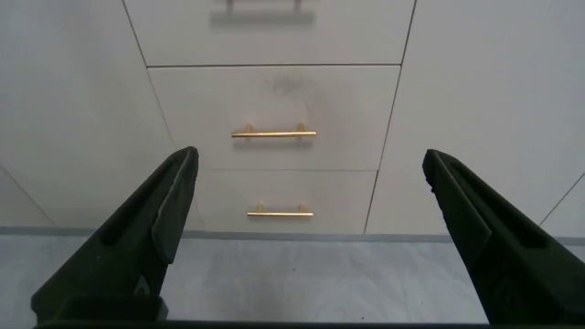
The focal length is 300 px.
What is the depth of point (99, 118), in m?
0.575
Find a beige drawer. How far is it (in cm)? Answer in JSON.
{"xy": [325, 31], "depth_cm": 45.9}
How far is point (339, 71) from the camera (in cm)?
50.4
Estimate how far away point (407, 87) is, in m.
0.524
